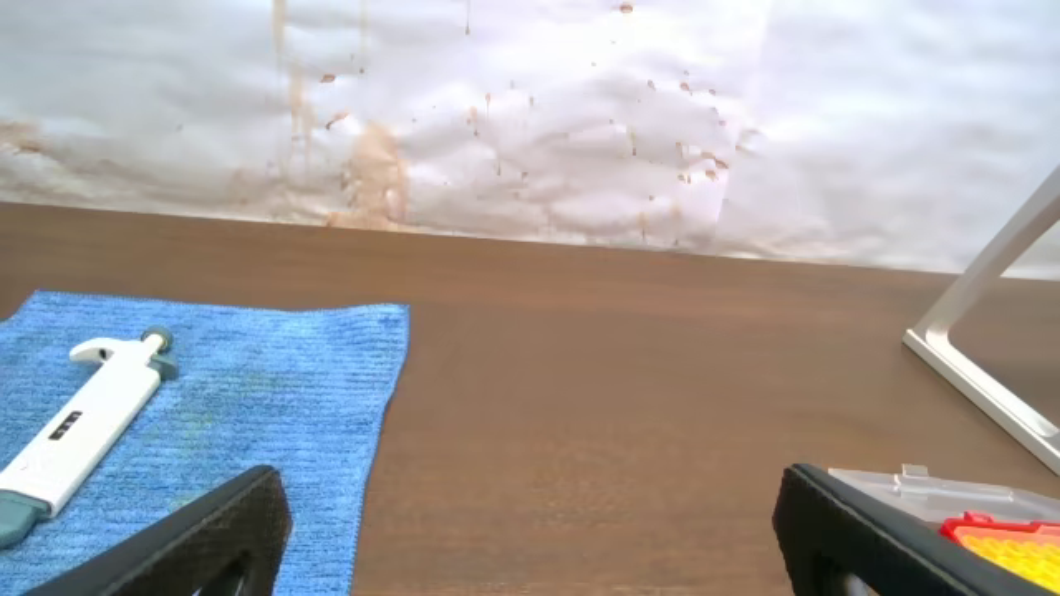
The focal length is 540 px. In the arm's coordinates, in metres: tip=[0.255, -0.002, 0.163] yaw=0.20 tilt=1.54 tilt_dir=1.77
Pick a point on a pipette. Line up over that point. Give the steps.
Pipette: at (75, 434)
Spot straight below the gripper: below the picture
Error right in the picture ≈ -0.233 m
Error up in the picture ≈ 0.134 m
Picture right, in the arm's axes = (cos(yaw), sin(yaw)) = (cos(0.20), sin(0.20)) = (0.980, 0.199)
Picture up, in the arm's axes = (-sin(yaw), cos(yaw)) = (-0.199, 0.980)
Move = error right · picture right + error up · picture up = -0.233 · (0.980, 0.199) + 0.134 · (-0.199, 0.980) = (-0.255, 0.085) m
Goal = tip + move = (0.255, -0.002) + (-0.255, 0.085) = (0.000, 0.083) m
Distance to move = √((-0.255)² + 0.085²) = 0.269 m
Lined up before the move (within 0.02 m)? 0.269 ≥ 0.02, so no
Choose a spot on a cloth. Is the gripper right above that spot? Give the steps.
Cloth: at (284, 398)
Spot straight below the gripper: below the picture
Error right in the picture ≈ -0.148 m
Error up in the picture ≈ 0.196 m
Picture right, in the arm's axes = (cos(yaw), sin(yaw)) = (cos(0.20), sin(0.20)) = (0.980, 0.199)
Picture up, in the arm's axes = (-sin(yaw), cos(yaw)) = (-0.199, 0.980)
Move = error right · picture right + error up · picture up = -0.148 · (0.980, 0.199) + 0.196 · (-0.199, 0.980) = (-0.184, 0.163) m
Goal = tip + move = (0.255, -0.002) + (-0.184, 0.163) = (0.071, 0.161) m
Distance to move = √((-0.184)² + 0.163²) = 0.246 m
Lined up (within 0.02 m)? 0.246 ≥ 0.02, so no
